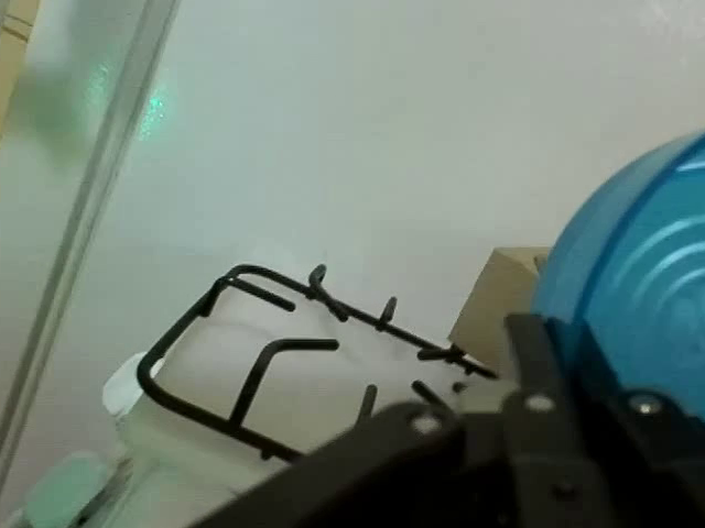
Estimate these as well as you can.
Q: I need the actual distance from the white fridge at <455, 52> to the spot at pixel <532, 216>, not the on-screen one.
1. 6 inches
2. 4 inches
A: 1.
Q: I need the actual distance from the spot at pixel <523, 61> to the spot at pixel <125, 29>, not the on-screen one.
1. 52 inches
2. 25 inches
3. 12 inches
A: 3.
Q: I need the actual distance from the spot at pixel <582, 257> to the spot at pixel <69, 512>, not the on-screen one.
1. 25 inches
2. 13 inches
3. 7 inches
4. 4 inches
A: 2.
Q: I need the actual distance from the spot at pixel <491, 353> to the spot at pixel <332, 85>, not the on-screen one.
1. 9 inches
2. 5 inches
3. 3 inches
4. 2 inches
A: 1.
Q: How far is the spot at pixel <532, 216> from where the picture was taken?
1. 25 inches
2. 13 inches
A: 1.
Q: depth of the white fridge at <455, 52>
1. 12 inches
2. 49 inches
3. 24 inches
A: 3.
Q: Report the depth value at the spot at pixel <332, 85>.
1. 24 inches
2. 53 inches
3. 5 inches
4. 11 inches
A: 1.
